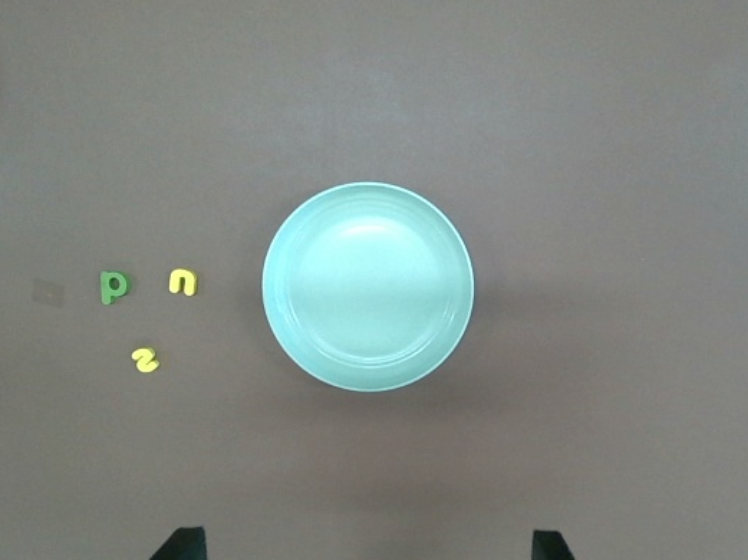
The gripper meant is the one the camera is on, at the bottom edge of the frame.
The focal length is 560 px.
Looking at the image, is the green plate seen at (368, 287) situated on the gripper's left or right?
left
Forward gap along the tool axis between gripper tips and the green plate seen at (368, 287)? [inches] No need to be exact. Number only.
15
